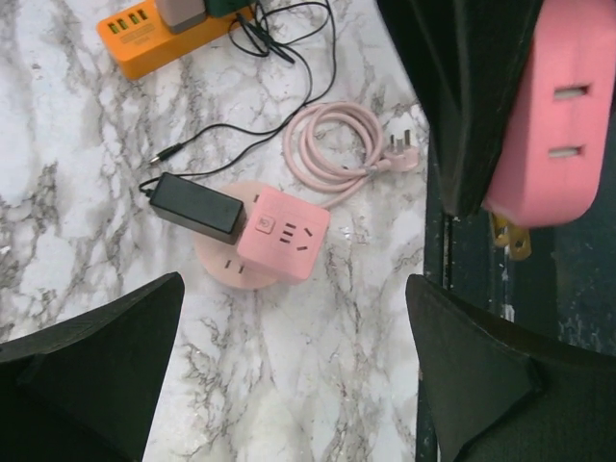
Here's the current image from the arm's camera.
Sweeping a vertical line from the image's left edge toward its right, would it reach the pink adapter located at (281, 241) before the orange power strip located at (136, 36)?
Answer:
No
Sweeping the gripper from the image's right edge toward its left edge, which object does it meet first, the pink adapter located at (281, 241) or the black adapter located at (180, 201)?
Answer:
The pink adapter
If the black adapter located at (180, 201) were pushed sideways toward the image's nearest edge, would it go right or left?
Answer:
Left
